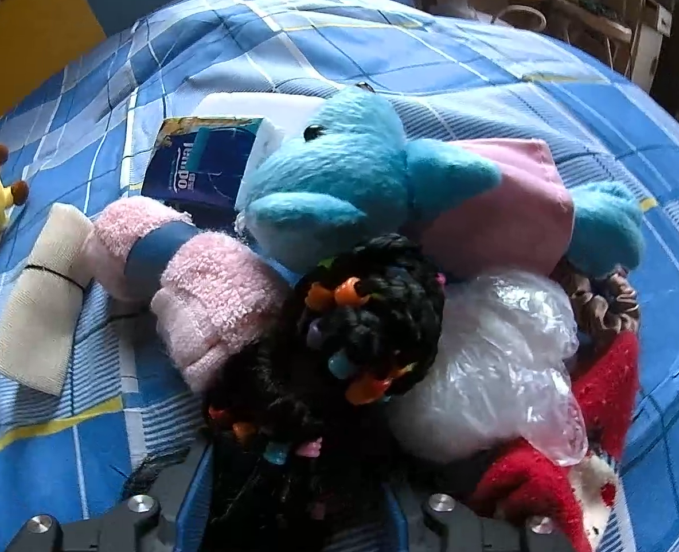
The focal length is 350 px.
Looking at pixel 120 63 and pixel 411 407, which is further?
pixel 120 63

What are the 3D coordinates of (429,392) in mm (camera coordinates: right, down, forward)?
(24, 30, 87)

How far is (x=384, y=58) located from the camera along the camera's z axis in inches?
10.84

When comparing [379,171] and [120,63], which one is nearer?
[379,171]

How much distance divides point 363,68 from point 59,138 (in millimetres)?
395

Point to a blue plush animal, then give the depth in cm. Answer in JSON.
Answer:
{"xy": [343, 171], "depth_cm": 9.6}

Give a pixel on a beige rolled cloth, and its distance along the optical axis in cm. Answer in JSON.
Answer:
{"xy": [39, 308], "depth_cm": 13.0}

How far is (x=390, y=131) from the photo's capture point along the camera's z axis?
0.352 feet

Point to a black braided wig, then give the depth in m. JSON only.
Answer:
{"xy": [354, 331], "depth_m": 0.078}

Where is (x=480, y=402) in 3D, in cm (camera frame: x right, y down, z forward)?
(3.7, 3.0, 8.1)

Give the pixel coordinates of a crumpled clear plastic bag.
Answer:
(486, 354)

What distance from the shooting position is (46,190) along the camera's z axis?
0.247m

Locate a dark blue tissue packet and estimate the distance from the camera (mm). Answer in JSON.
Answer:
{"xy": [205, 165], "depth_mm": 166}

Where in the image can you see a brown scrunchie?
[601,303]

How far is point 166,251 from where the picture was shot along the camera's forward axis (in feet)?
0.429

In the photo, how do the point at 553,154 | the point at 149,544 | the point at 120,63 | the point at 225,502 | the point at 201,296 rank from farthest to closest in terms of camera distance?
the point at 120,63 → the point at 553,154 → the point at 201,296 → the point at 225,502 → the point at 149,544

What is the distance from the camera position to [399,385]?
81 mm

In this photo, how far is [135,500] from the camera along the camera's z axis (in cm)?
6.0

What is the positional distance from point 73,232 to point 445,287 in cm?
18.8

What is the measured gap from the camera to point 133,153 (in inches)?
9.41

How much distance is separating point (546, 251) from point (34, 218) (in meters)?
0.356

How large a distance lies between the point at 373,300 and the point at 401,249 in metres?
0.018

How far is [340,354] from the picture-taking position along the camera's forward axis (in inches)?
3.11
